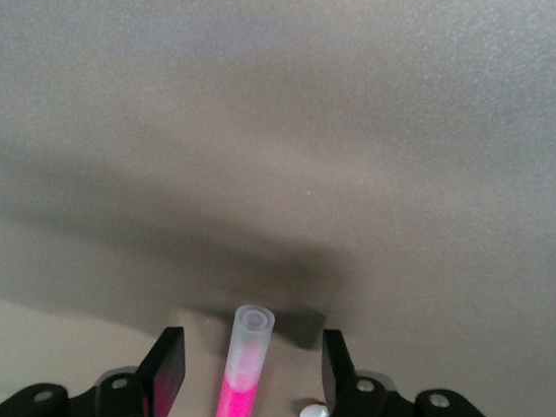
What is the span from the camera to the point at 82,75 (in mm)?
118

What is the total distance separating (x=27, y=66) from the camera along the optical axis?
118mm

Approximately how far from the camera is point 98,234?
14.5 cm

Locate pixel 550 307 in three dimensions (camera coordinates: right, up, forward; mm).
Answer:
(100, -36, 142)

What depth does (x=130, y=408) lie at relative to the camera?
0.322 feet

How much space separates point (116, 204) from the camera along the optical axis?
0.14m

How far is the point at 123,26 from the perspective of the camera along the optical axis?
11.1 cm

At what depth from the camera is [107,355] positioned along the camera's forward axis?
6.92 inches

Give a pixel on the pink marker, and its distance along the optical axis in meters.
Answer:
(238, 394), 0.164 meters

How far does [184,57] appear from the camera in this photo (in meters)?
0.11

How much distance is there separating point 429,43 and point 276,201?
0.07 meters

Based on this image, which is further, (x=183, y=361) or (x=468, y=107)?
(x=183, y=361)

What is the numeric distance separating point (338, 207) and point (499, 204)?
0.168ft

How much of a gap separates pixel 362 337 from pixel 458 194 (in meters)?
0.07

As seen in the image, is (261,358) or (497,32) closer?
(497,32)

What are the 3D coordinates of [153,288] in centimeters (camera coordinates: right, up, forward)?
(-4.9, -3.2, 15.5)

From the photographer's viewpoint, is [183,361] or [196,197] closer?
[196,197]

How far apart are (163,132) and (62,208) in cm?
5.1
